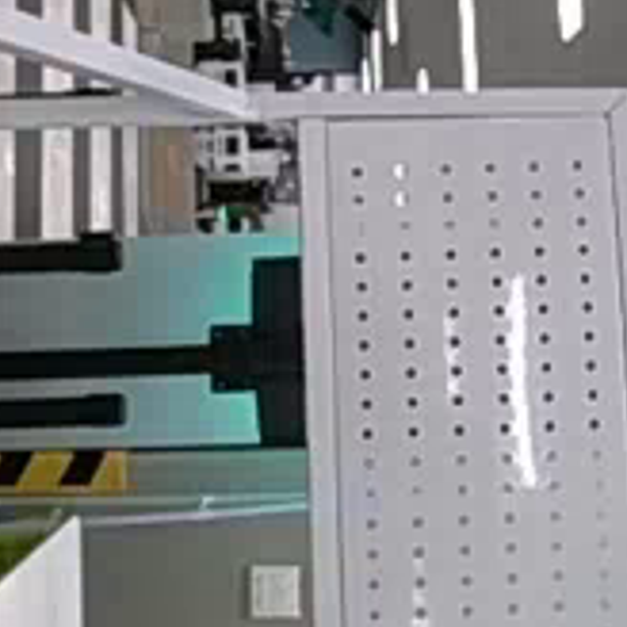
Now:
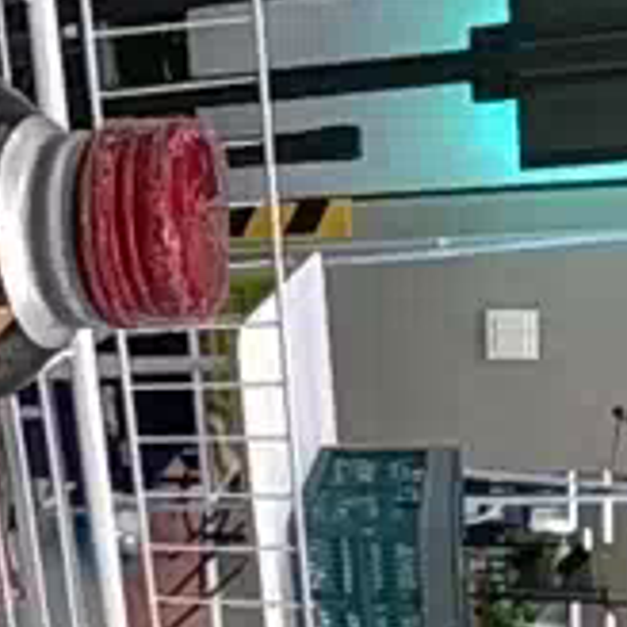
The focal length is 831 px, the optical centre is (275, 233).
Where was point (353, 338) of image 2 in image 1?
[122, 594]
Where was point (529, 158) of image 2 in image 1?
[268, 437]
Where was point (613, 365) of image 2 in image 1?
hidden
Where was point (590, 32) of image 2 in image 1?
hidden
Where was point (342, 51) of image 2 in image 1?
[129, 309]
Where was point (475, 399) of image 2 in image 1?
out of view
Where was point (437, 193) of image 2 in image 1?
[211, 448]
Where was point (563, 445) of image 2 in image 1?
out of view
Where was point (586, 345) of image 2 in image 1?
hidden
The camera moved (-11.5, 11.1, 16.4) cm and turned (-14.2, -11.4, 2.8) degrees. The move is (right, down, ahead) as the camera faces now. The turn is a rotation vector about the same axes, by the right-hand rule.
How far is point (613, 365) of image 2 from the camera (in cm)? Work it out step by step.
Same point in image 1: hidden, so can't triangulate
Depth ~ 190.9 cm
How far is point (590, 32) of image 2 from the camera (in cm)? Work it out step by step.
Same point in image 1: hidden, so can't triangulate
Depth ~ 118.1 cm
